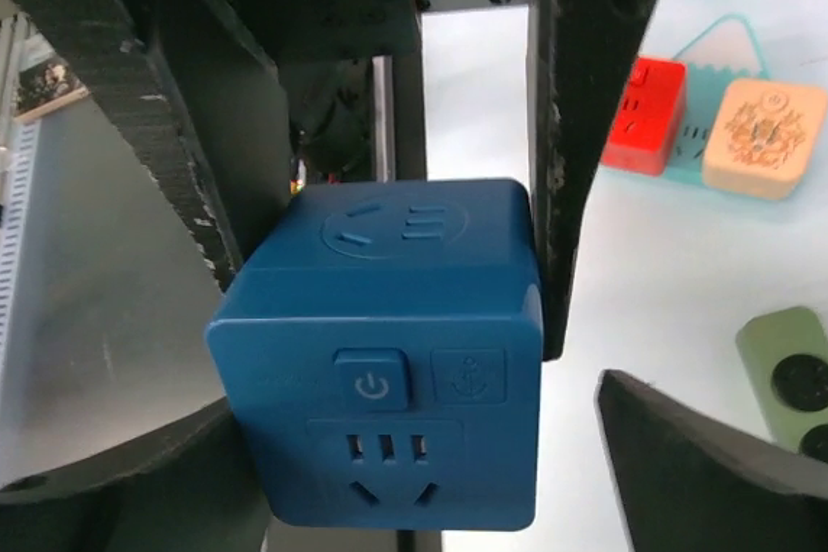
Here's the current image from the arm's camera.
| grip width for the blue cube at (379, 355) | 0.063 m |
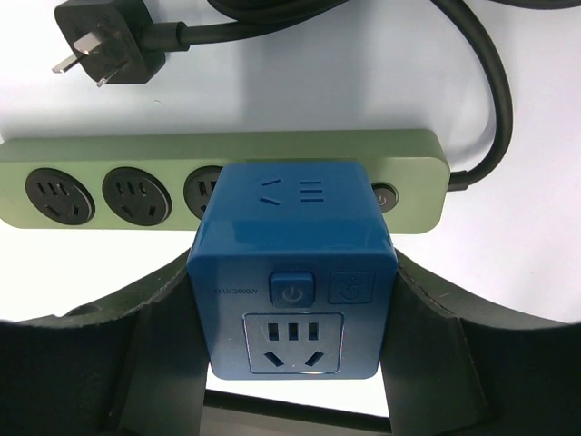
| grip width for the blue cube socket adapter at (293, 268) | 0.057 m |
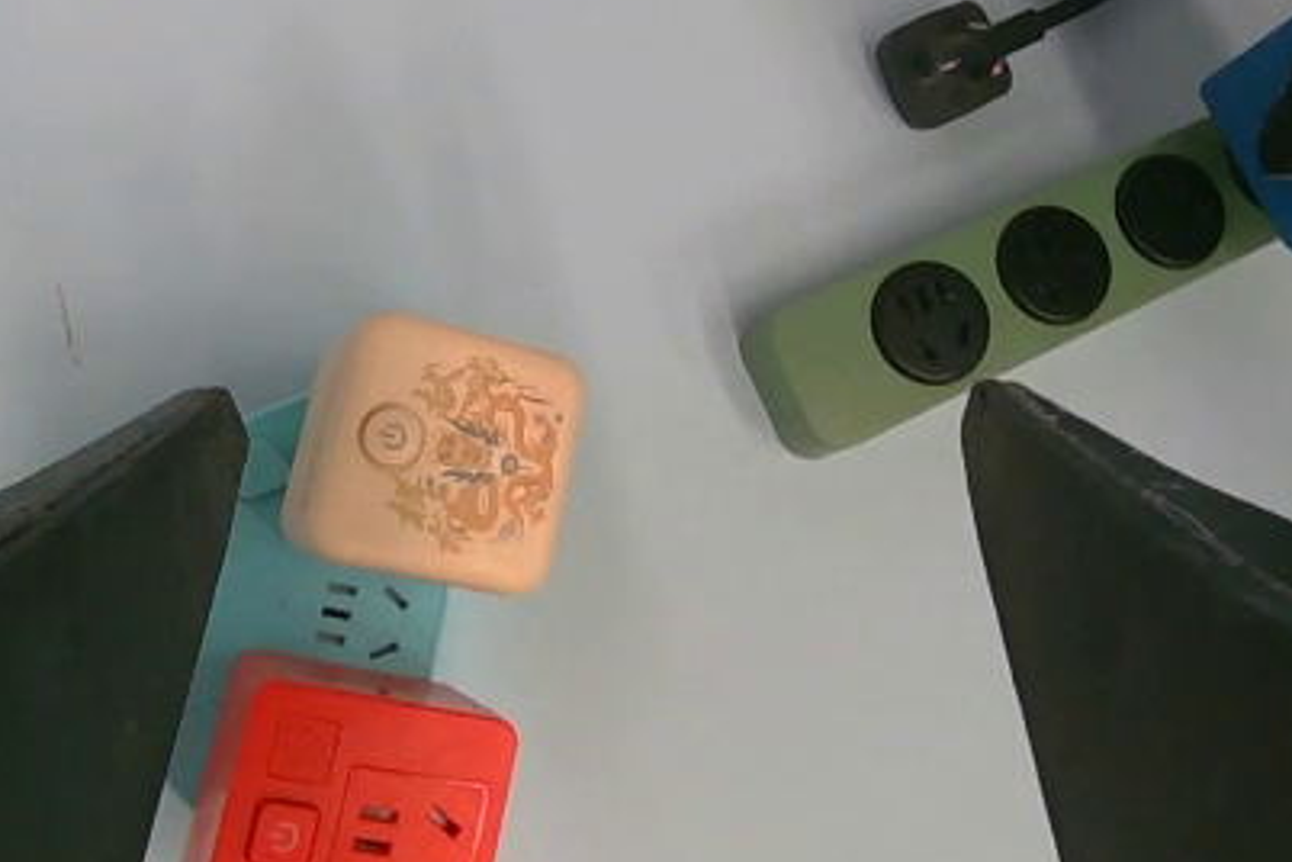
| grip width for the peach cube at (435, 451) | 0.061 m |
